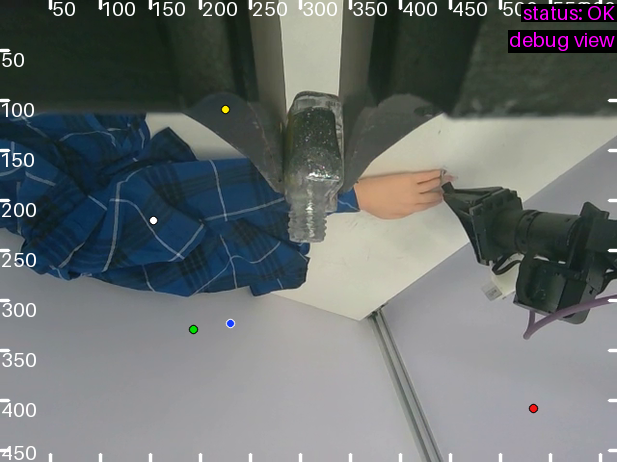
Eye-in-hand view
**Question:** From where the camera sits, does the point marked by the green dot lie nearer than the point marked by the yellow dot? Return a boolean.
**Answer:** False

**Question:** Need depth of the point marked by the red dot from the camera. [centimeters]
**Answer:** 65.1

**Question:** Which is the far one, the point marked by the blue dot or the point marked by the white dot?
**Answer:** point marked by the blue dot

